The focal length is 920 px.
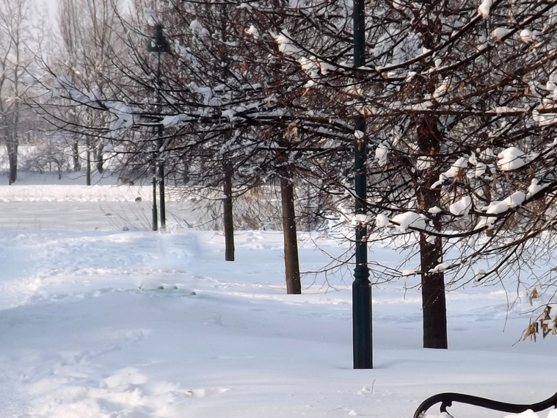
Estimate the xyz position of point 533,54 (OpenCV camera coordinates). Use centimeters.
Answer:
(170, -103, 606)

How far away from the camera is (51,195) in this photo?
57.2 metres

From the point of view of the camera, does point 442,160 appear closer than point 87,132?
Yes

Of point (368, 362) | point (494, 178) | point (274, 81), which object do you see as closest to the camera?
point (494, 178)

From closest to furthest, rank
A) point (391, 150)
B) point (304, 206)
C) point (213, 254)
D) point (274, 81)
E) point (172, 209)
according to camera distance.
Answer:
1. point (391, 150)
2. point (274, 81)
3. point (304, 206)
4. point (213, 254)
5. point (172, 209)

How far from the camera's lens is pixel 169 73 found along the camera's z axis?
13791 millimetres

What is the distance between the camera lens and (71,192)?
57365 mm

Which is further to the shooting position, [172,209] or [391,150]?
[172,209]

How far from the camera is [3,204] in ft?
164

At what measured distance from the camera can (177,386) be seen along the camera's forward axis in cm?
752

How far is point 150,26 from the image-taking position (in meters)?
16.4

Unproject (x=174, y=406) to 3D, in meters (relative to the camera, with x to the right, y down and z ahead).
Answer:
(-0.76, 1.45, 6.86)

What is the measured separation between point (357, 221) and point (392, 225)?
0.30 metres

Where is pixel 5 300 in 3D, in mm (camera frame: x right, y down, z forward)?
(-4171, 1432, 14843)

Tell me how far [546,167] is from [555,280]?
1.50 meters

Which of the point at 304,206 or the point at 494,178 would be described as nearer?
the point at 494,178

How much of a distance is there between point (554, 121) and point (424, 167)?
4.67ft

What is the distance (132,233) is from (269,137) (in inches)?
833

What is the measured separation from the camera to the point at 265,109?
1015 centimetres

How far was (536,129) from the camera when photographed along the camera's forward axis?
17.4 feet

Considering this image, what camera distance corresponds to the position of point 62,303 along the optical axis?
1364cm

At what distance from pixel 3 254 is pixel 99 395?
58.0ft

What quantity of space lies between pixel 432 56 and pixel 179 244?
21660mm
